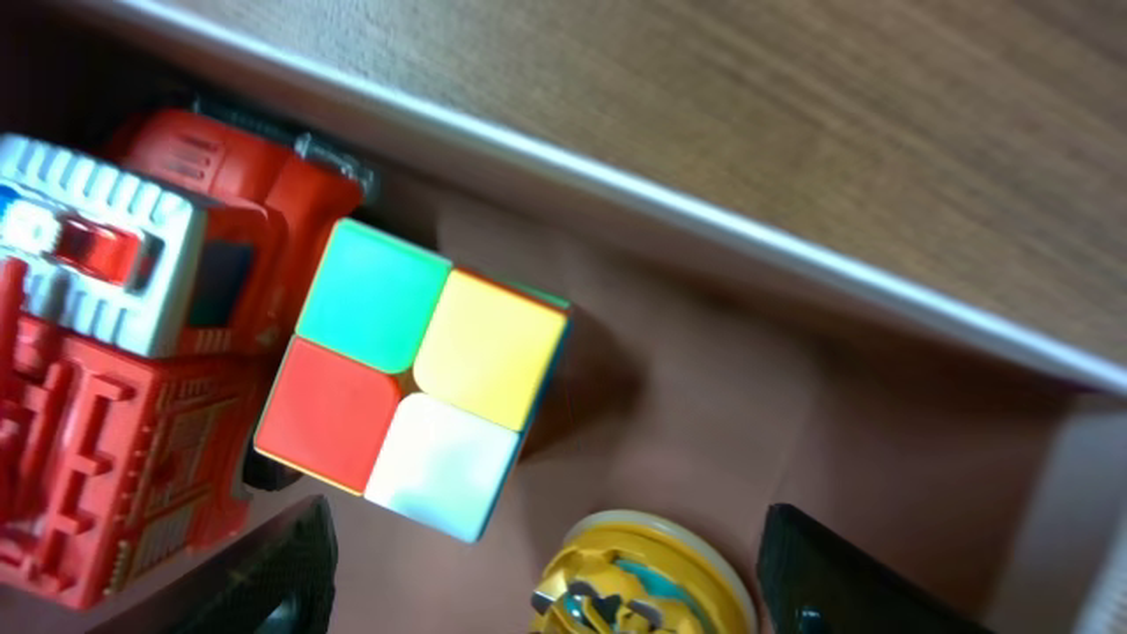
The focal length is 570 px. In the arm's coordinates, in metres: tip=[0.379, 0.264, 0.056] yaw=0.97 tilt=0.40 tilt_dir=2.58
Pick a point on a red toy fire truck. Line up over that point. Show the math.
Red toy fire truck: at (162, 238)
Going straight down, the gripper lands at: (563, 432)
Offset right in the image ≈ -0.067 m
Offset up in the image ≈ 0.048 m
Image right, in the arm's axes = (cos(yaw), sin(yaw)) = (cos(0.97), sin(0.97)) = (0.565, 0.825)
Image up, in the arm's axes = (-sin(yaw), cos(yaw)) = (-0.825, 0.565)
Move = offset right · image right + offset up · image up = -0.067 · (0.565, 0.825) + 0.048 · (-0.825, 0.565) = (-0.077, -0.028) m
New position = tip + move = (0.379, 0.264) + (-0.077, -0.028) = (0.302, 0.236) m
Distance to move = √((-0.077)² + (-0.028)²) = 0.082 m
Lined up before the move (within 0.02 m)? 0.082 ≥ 0.02, so no
